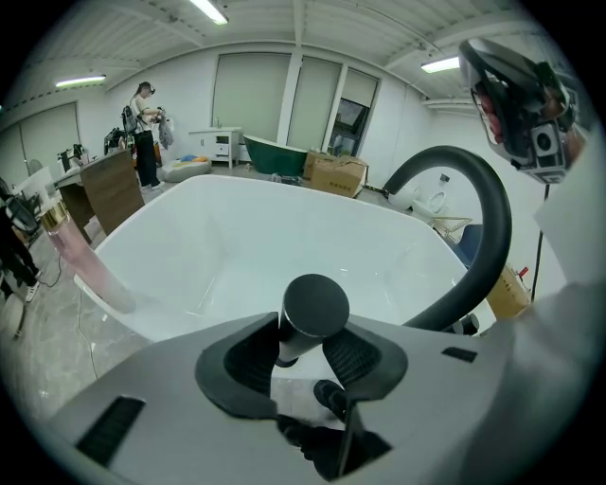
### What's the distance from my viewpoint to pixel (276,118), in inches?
~97.2 in

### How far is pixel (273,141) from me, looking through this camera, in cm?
~279.2 cm

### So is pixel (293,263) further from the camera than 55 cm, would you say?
Yes

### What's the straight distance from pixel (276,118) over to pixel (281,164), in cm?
~117.2 cm

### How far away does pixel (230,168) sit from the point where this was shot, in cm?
~259.4 cm

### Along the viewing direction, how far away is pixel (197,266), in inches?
~26.1 in

